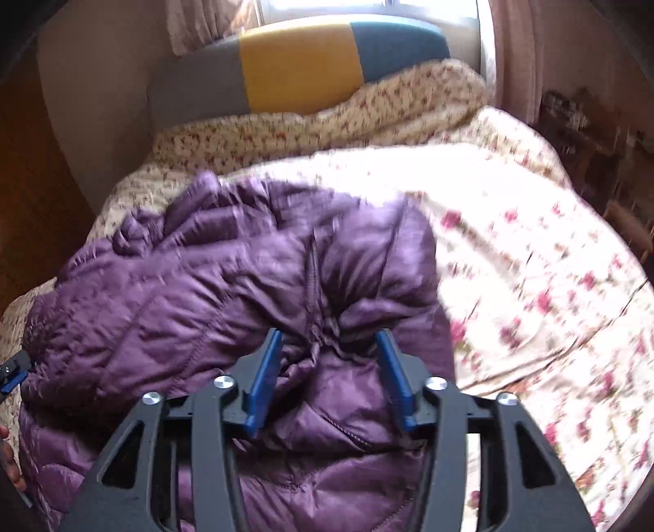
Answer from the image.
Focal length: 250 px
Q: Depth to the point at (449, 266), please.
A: Depth: 18.7 cm.
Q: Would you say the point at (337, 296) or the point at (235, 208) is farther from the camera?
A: The point at (235, 208).
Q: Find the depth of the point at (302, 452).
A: The camera is 9.9 cm from the point at (302, 452).
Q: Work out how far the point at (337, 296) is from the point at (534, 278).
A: Close to 17.0 cm.
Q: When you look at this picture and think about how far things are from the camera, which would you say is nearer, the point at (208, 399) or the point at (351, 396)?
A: The point at (208, 399), by the look of it.
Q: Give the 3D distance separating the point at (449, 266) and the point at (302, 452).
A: 16.9 cm
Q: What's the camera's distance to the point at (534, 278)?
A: Its depth is about 15.9 cm.
